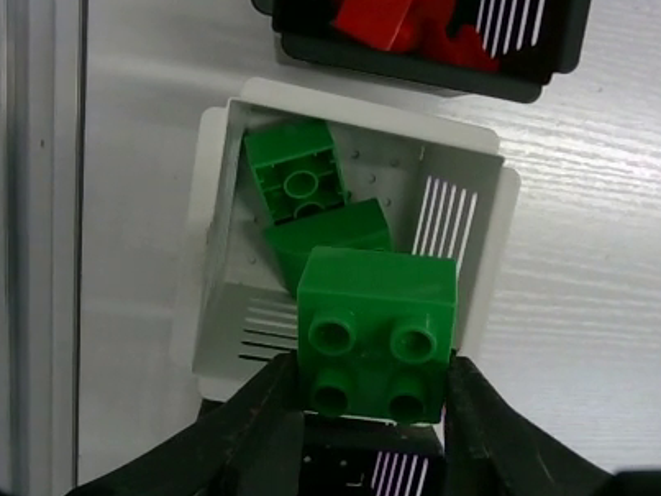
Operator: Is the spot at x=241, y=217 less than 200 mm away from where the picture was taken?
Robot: no
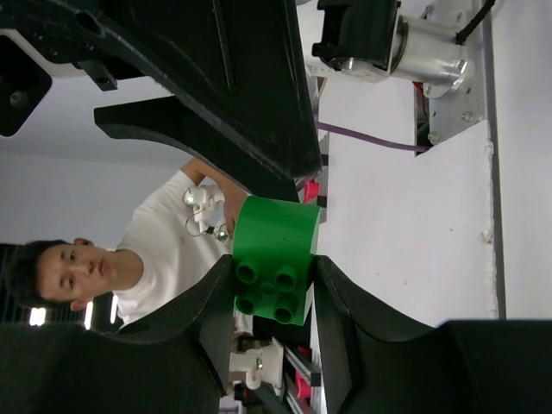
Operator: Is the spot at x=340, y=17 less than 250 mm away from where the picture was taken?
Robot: no
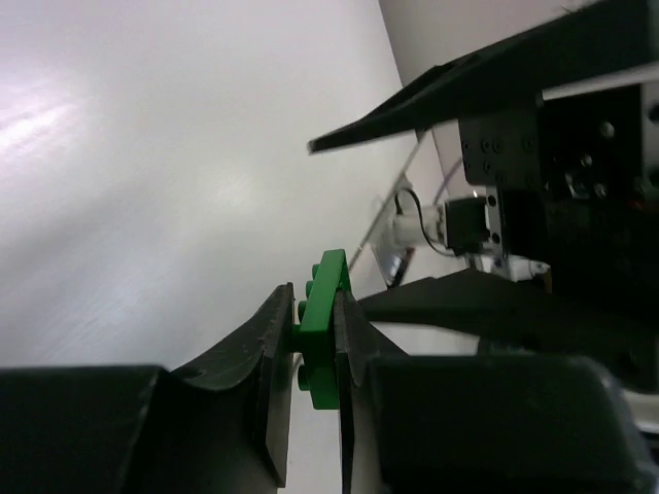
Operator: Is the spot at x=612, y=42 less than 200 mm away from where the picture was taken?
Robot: yes
